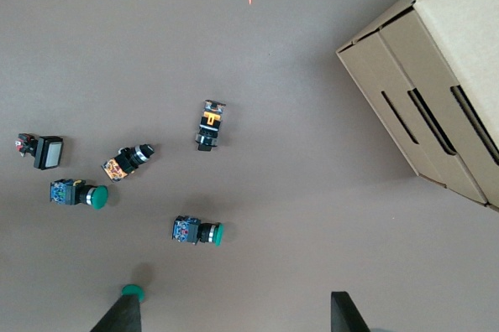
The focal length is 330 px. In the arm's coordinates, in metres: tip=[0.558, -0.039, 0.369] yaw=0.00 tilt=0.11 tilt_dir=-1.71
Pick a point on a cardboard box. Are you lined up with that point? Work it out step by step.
Cardboard box: pixel (446, 78)
Spot straight below the gripper: (251, 166)
Gap right in the picture ≈ 0.169 m
Gap up in the picture ≈ 0.116 m
Picture right, in the arm's axes = (cos(yaw), sin(yaw)) = (cos(0.00), sin(0.00)) = (1.000, 0.000)
Picture up, in the arm's axes = (-sin(yaw), cos(yaw)) = (0.000, 1.000)
Move = gap right * picture right + gap up * picture up = 0.169 * (1.000, 0.000) + 0.116 * (0.000, 1.000) = (0.169, 0.116) m
Target = tip + move = (0.558, -0.039) + (0.169, 0.116) = (0.727, 0.077) m
Distance to move = sqrt(0.169^2 + 0.116^2) = 0.205 m
Lined up (within 0.02 m)? 0.205 >= 0.02, so no
